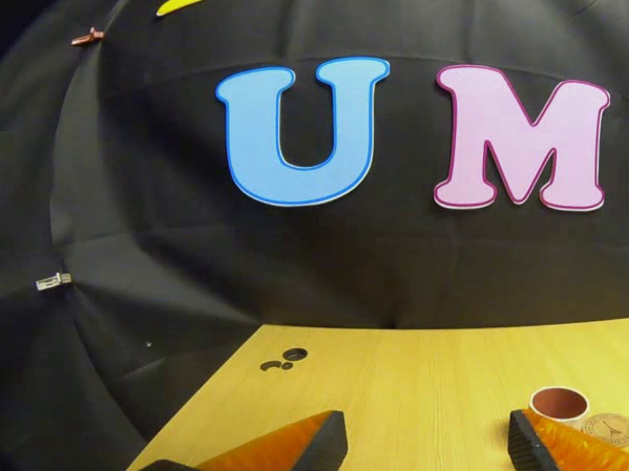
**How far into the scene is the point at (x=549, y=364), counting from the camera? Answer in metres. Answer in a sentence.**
The camera is separated from the point at (x=549, y=364) by 0.460 metres.

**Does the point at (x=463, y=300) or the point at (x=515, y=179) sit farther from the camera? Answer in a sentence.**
Measured from the camera, the farther of the point at (x=463, y=300) and the point at (x=515, y=179) is the point at (x=463, y=300).

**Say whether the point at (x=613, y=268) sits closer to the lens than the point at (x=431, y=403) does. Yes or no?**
no

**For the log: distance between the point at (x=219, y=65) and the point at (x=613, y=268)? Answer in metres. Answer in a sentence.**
Measured in 3D, the distance from the point at (x=219, y=65) to the point at (x=613, y=268) is 0.990 metres.

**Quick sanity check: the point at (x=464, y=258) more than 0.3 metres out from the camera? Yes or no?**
yes

